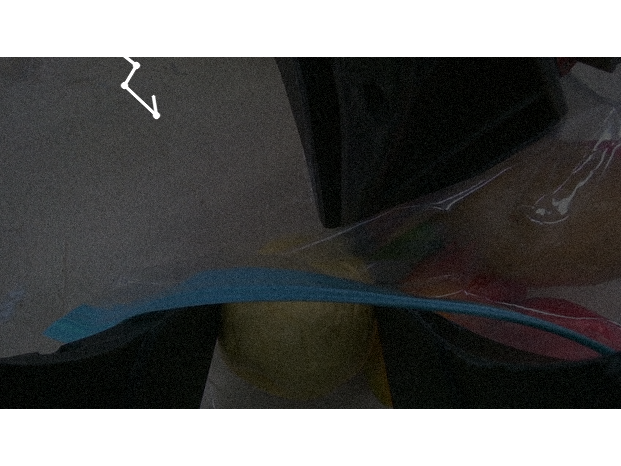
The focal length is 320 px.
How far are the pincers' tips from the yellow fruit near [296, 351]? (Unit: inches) 1.4 in
